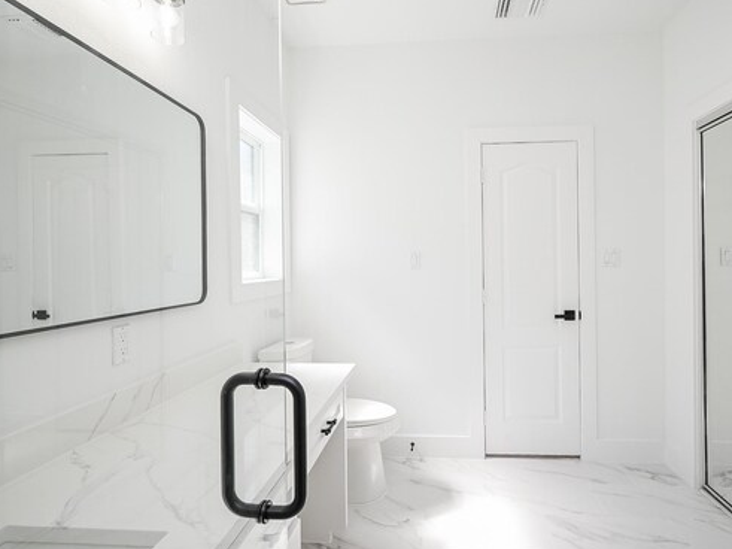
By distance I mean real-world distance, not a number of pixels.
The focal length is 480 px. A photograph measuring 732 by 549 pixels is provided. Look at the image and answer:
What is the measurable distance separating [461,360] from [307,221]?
1243 mm

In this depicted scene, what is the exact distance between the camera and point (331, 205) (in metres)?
2.92

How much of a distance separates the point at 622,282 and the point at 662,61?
128 centimetres

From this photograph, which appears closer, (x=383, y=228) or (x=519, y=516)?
(x=519, y=516)

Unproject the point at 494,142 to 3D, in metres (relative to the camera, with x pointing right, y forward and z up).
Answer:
(0.75, 2.77, 0.77)

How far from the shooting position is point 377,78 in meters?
2.87

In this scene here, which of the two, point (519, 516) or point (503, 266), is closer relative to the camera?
point (519, 516)

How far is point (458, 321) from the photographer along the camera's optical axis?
283 centimetres

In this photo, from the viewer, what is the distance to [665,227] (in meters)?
2.62

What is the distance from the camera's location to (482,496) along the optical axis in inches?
92.5

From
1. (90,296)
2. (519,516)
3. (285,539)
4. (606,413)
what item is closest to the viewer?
(90,296)

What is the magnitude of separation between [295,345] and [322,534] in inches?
33.4

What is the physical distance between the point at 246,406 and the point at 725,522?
2430 mm

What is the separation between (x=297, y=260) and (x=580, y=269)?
168cm

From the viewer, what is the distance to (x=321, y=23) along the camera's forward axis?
263cm

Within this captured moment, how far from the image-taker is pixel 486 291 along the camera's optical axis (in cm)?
280

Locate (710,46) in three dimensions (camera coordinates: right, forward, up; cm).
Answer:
(163, 217, 107)

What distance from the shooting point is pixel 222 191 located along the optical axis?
554mm

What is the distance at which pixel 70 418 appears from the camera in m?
0.32

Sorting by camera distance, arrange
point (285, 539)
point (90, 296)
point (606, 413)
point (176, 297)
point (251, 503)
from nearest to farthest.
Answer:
point (90, 296), point (176, 297), point (251, 503), point (285, 539), point (606, 413)

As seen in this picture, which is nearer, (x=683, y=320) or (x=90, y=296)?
(x=90, y=296)

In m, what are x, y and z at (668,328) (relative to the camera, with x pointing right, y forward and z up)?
(1.71, 2.60, -0.31)

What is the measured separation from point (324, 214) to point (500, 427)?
165cm
